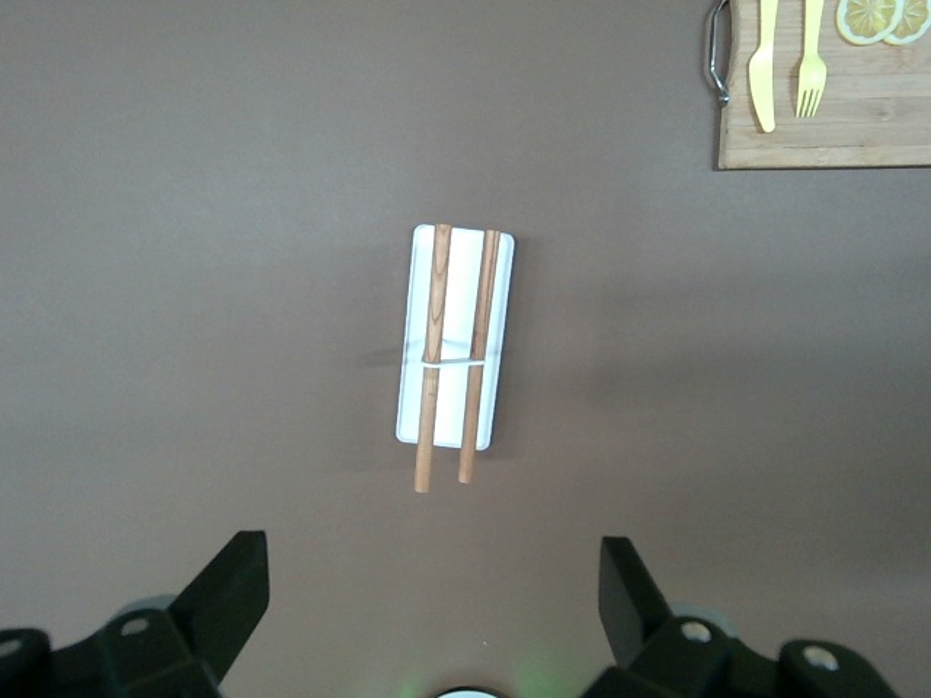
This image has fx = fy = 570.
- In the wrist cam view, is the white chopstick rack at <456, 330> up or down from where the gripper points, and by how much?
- Up: 5.2cm.
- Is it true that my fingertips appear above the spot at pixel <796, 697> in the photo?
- Yes.
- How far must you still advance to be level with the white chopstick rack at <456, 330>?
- Approx. 38.8cm.
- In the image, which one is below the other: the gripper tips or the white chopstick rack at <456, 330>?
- The gripper tips.
